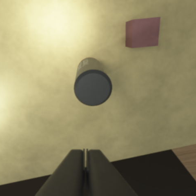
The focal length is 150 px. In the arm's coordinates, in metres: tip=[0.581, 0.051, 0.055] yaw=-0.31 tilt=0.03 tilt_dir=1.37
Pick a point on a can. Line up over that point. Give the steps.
Can: at (92, 82)
Where the gripper would land: (84, 87)
Gap right in the picture ~ 0.011 m
Gap up in the picture ~ 0.006 m
Picture right, in the arm's axes = (cos(yaw), sin(yaw)) = (cos(-0.31), sin(-0.31)) = (0.952, -0.305)
Picture up, in the arm's axes = (-sin(yaw), cos(yaw)) = (0.305, 0.952)
Move = gap right * picture right + gap up * picture up = 0.011 * (0.952, -0.305) + 0.006 * (0.305, 0.952) = (0.012, 0.002) m
New position = tip + move = (0.581, 0.051) + (0.012, 0.002) = (0.593, 0.053) m
Distance to move = sqrt(0.012**2 + 0.002**2) = 0.012 m
Already lined up (within 0.02 m)? 0.012 < 0.02, so yes
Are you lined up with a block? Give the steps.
Block: at (142, 32)
Where the gripper would land: (84, 87)
Gap right in the picture ~ 0.099 m
Gap up in the picture ~ 0.070 m
Picture right, in the arm's axes = (cos(yaw), sin(yaw)) = (cos(-0.31), sin(-0.31)) = (0.952, -0.305)
Picture up, in the arm's axes = (-sin(yaw), cos(yaw)) = (0.305, 0.952)
Move = gap right * picture right + gap up * picture up = 0.099 * (0.952, -0.305) + 0.070 * (0.305, 0.952) = (0.116, 0.036) m
New position = tip + move = (0.581, 0.051) + (0.116, 0.036) = (0.697, 0.087) m
Distance to move = sqrt(0.116**2 + 0.036**2) = 0.121 m
Lined up (within 0.02 m)? 0.121 >= 0.02, so no
